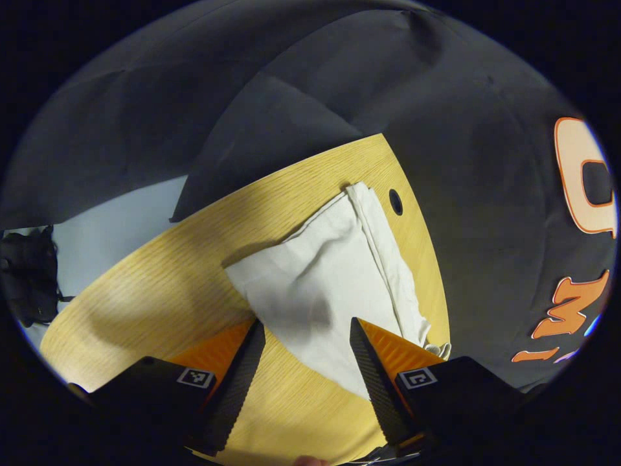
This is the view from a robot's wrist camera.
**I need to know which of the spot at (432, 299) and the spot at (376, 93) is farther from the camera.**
spot at (432, 299)

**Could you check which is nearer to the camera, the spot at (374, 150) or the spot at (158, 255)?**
spot at (158, 255)

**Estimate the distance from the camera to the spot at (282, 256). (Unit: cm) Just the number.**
17.6

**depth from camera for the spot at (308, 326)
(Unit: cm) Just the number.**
17.5

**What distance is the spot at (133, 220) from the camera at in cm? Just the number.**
55.6

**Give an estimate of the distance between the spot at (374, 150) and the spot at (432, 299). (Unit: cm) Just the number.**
47.0

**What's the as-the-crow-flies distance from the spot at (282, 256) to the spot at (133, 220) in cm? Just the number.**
73.5

